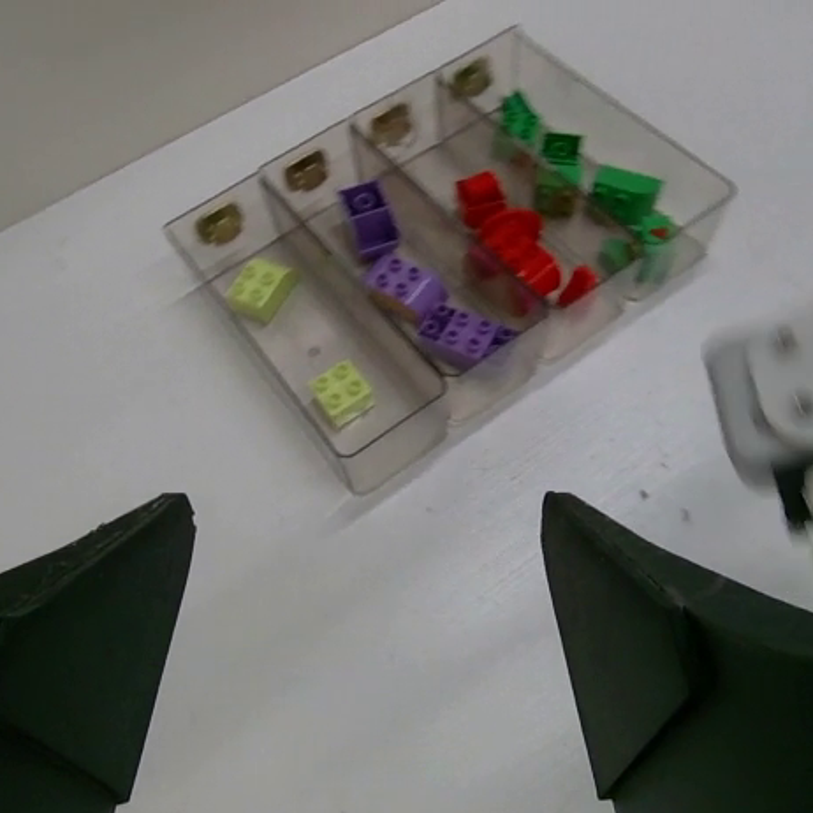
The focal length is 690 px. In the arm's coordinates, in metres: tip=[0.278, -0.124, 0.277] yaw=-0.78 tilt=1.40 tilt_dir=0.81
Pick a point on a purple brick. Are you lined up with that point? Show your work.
Purple brick: pixel (402, 285)
Where the gripper would land, going straight down: (434, 695)
Offset right in the image ≈ -0.012 m
Offset up in the image ≈ 0.267 m
Image right, in the arm's axes = (cos(yaw), sin(yaw)) = (cos(-0.78), sin(-0.78)) = (0.711, -0.703)
Image up, in the arm's axes = (-sin(yaw), cos(yaw)) = (0.703, 0.711)
Move = offset right × image right + offset up × image up = -0.012 × (0.711, -0.703) + 0.267 × (0.703, 0.711) = (0.179, 0.198) m
Goal = tip + move = (0.278, -0.124) + (0.179, 0.198) = (0.457, 0.074) m
Distance to move = √(0.179² + 0.198²) = 0.267 m
Lined up (within 0.02 m)? 0.267 ≥ 0.02, so no
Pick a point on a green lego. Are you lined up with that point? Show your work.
Green lego: pixel (264, 282)
Where the gripper would land, going straight down: (434, 695)
Offset right in the image ≈ -0.112 m
Offset up in the image ≈ 0.279 m
Image right, in the arm's axes = (cos(yaw), sin(yaw)) = (cos(-0.78), sin(-0.78)) = (0.711, -0.703)
Image up, in the arm's axes = (-sin(yaw), cos(yaw)) = (0.703, 0.711)
Move = offset right × image right + offset up × image up = -0.112 × (0.711, -0.703) + 0.279 × (0.703, 0.711) = (0.117, 0.277) m
Goal = tip + move = (0.278, -0.124) + (0.117, 0.277) = (0.395, 0.153) m
Distance to move = √(0.117² + 0.277²) = 0.301 m
Lined up (within 0.02 m)? 0.301 ≥ 0.02, so no
